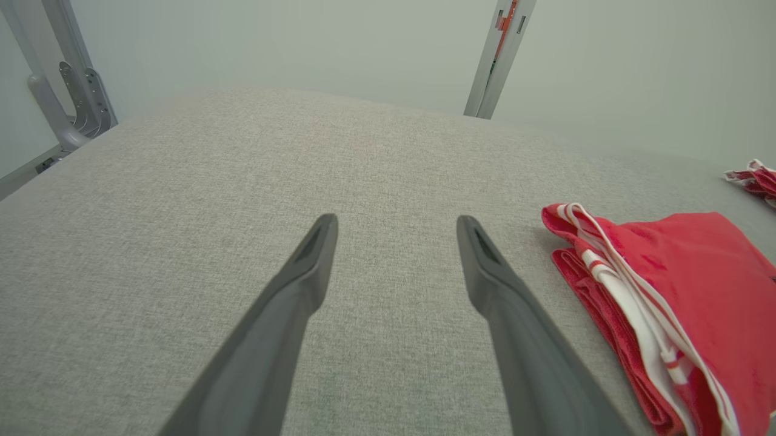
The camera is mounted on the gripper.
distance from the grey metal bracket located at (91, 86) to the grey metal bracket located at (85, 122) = 0.100m
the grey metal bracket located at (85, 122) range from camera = 0.770m
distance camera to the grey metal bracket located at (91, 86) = 0.746m
